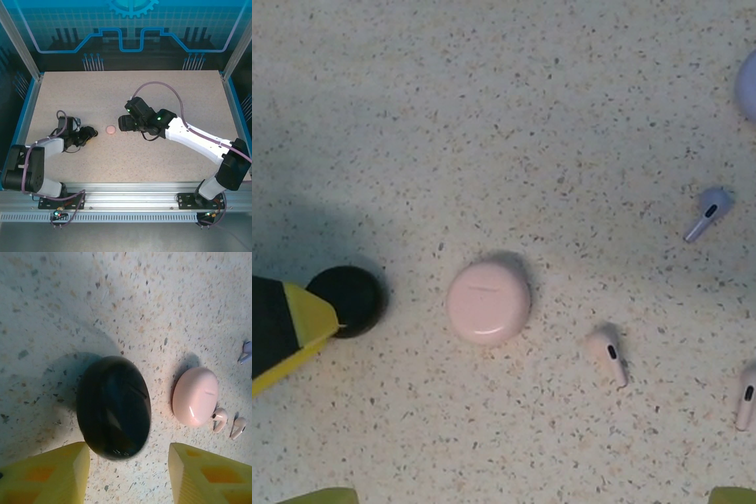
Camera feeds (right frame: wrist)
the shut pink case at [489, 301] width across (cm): 4.9
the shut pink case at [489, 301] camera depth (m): 0.290
